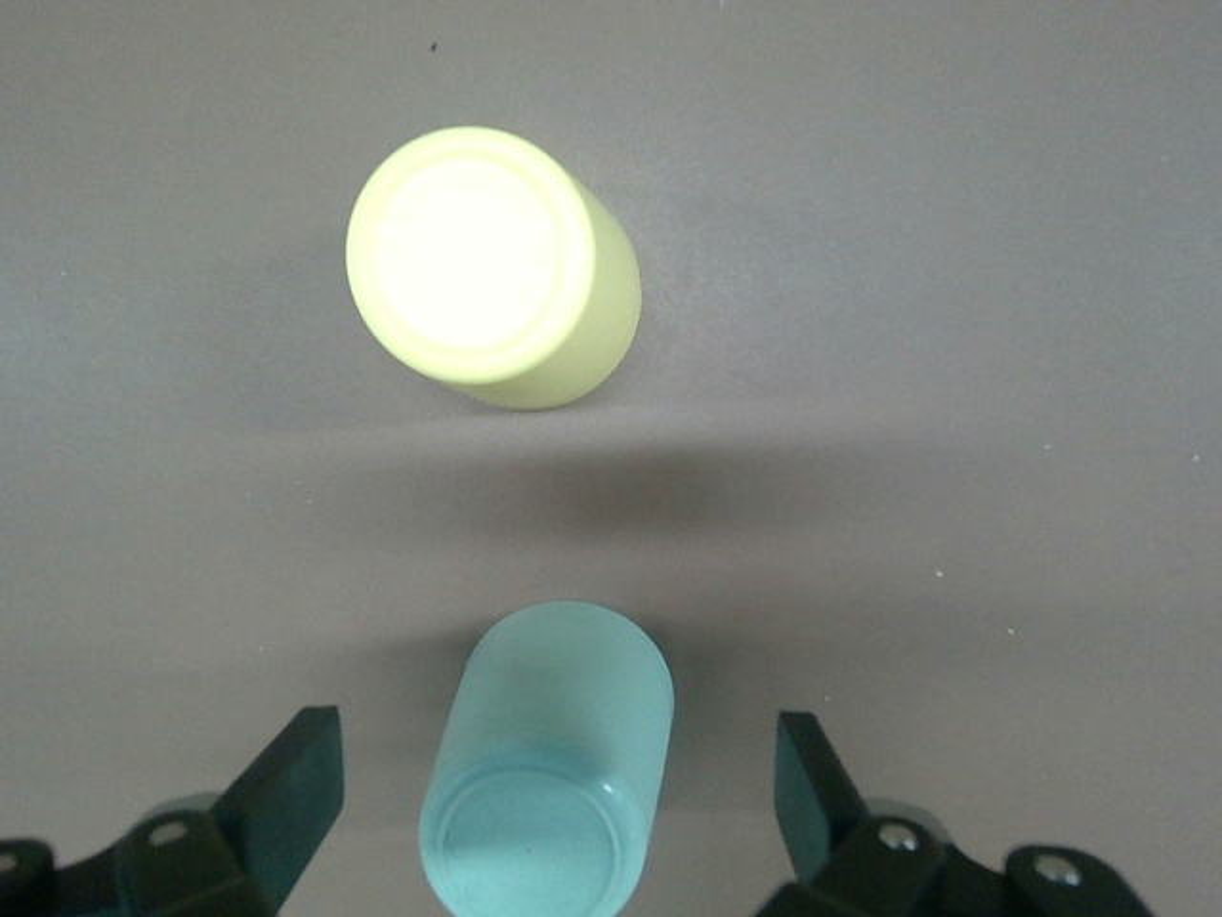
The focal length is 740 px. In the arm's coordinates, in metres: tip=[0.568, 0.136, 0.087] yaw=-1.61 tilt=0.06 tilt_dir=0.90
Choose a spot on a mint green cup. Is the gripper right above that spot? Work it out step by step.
Mint green cup: at (552, 765)
Going straight down, the gripper lands at: (586, 648)
Gap right in the picture: about -0.005 m
Gap up in the picture: about -0.012 m
Picture right, in the arm's axes = (cos(yaw), sin(yaw)) = (cos(-1.61), sin(-1.61)) = (-0.039, -0.999)
Picture up, in the arm's axes = (-sin(yaw), cos(yaw)) = (0.999, -0.039)
Move = gap right * picture right + gap up * picture up = -0.005 * (-0.039, -0.999) + (-0.012) * (0.999, -0.039) = (-0.012, 0.005) m
Goal = tip + move = (0.568, 0.136) + (-0.012, 0.005) = (0.556, 0.141) m
Distance to move = sqrt((-0.012)^2 + 0.005^2) = 0.013 m
Lined up (within 0.02 m)? 0.013 < 0.02, so yes
